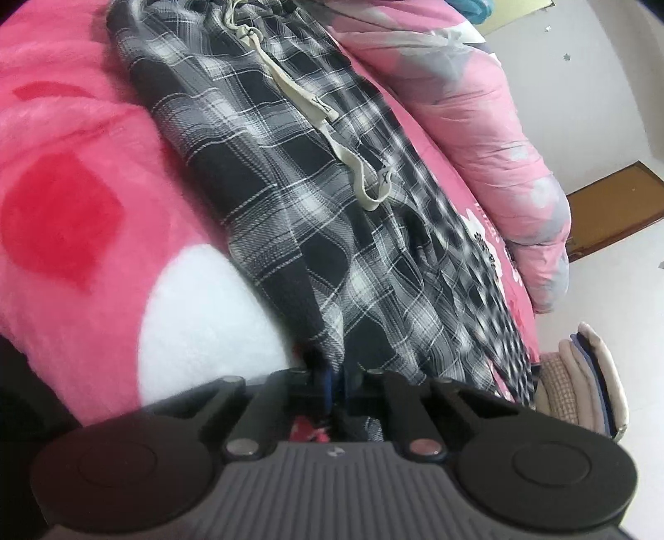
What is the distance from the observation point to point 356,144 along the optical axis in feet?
0.94

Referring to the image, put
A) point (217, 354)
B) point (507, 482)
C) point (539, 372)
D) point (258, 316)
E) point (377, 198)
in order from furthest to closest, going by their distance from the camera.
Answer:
point (539, 372) → point (377, 198) → point (258, 316) → point (217, 354) → point (507, 482)

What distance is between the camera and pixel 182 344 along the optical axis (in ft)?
0.32

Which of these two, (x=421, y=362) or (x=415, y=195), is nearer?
(x=421, y=362)

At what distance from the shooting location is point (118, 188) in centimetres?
9.1

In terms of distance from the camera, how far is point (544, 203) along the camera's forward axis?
0.72 metres

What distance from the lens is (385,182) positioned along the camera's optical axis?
0.874ft

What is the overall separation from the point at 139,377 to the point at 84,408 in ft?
0.08

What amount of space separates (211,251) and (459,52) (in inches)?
24.86

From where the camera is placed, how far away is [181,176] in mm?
123

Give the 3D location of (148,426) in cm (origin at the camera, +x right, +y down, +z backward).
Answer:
(-4.7, 3.6, -6.2)

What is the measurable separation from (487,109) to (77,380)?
0.73m

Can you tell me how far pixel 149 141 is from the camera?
111mm

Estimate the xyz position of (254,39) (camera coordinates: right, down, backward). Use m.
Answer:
(-0.073, -0.212, -0.208)

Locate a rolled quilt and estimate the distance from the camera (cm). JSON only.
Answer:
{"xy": [498, 146], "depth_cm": 59.7}

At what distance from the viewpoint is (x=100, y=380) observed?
7.4 centimetres

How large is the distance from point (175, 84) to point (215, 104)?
0.03 m

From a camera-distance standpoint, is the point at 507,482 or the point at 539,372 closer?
the point at 507,482

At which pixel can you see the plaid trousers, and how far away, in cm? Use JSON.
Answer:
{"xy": [299, 200], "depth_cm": 18.0}

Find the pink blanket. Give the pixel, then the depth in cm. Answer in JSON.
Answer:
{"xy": [83, 208], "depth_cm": 7.7}
